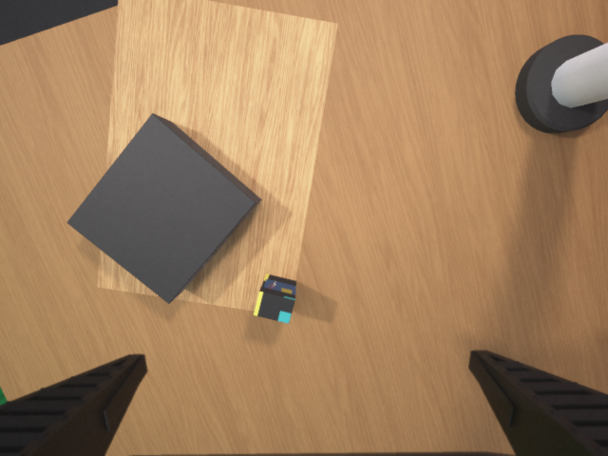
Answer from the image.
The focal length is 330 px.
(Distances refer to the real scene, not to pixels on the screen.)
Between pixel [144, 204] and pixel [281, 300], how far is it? 15.7 cm
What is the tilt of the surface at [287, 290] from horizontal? 90 degrees
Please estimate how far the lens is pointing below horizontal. 82 degrees
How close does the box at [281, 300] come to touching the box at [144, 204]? 5.6 cm
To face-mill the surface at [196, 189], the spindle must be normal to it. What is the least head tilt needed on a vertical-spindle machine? 0 degrees
